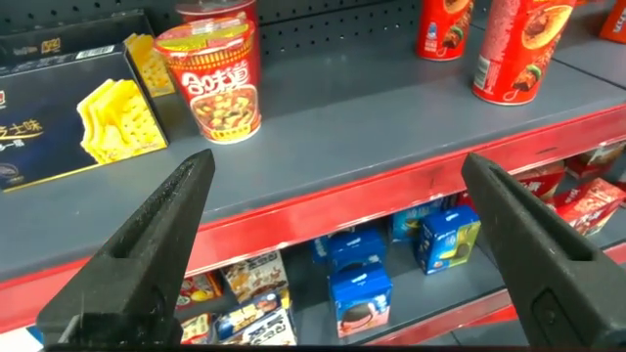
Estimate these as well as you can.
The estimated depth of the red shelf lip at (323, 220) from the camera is 0.29 metres.
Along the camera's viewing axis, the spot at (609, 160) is 0.76 metres out.
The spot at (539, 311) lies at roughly 0.08 metres from the camera.
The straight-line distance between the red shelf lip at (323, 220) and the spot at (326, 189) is 0.03 metres.
